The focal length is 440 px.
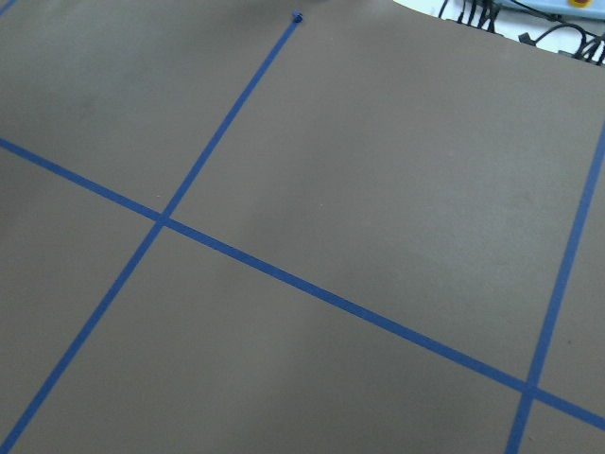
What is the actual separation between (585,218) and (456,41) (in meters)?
0.269

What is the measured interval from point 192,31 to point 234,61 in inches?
3.28

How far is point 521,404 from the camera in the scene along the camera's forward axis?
15.00 inches

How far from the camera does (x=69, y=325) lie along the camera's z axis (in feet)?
1.407

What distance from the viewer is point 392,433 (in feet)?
1.235

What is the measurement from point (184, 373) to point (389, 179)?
287mm

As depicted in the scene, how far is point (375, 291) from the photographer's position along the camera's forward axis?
42.8cm

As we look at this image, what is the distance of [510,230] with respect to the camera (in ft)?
1.468

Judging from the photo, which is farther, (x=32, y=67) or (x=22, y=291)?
(x=32, y=67)

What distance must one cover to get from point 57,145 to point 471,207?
0.479 m

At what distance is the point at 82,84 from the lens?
0.556 meters

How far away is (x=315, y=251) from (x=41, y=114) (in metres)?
0.385

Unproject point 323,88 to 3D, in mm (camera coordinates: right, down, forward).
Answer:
(25, -168, 535)

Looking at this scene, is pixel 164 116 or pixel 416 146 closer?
pixel 416 146

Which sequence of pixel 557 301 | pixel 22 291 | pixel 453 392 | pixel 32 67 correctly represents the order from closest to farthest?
pixel 453 392 < pixel 557 301 < pixel 22 291 < pixel 32 67

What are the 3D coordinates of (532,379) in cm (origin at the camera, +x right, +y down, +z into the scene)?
(20.4, 13.7, 38.8)

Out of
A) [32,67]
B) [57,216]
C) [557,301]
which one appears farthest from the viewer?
[32,67]

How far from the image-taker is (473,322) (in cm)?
41.2

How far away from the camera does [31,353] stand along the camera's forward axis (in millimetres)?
420

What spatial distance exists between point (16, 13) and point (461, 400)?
75.0 cm

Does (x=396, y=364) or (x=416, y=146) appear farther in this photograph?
(x=416, y=146)

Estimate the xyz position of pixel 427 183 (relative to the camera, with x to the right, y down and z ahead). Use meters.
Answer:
(0.135, -0.046, 0.475)

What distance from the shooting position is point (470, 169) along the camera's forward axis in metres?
0.479
